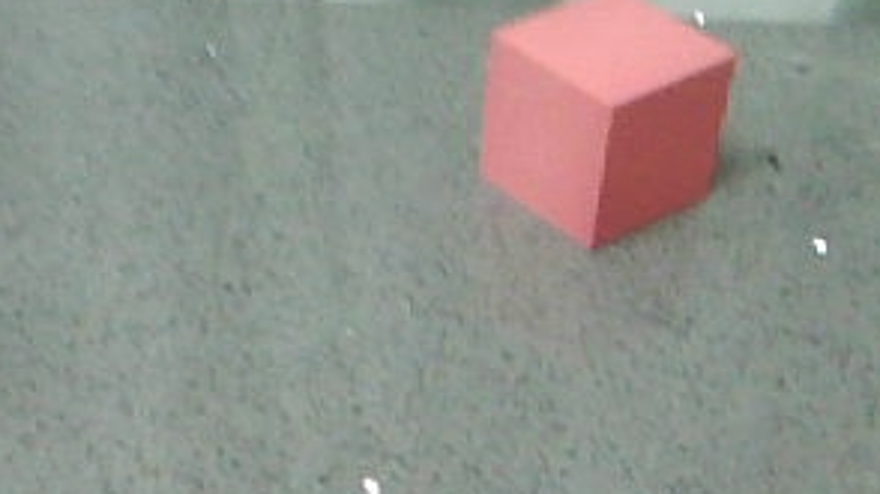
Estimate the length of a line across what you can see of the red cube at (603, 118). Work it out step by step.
Physical span ≈ 8.3 cm
Opposite edges: (485, 97), (715, 138)
Span in pixels = sqrt((715 - 485)^2 + (138 - 97)^2) = 234 px
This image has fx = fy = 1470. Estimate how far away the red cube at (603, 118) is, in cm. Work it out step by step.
Depth = focal length * physical span / span in pixels = 1470 * 8.3 / 234 = 52.1 cm
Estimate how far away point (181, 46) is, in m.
0.632
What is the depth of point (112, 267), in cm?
52.3
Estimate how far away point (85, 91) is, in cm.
60.7
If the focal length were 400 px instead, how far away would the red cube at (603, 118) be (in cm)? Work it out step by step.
Depth = focal length * physical span / span in pixels = 400 * 8.3 / 234 = 14.2 cm
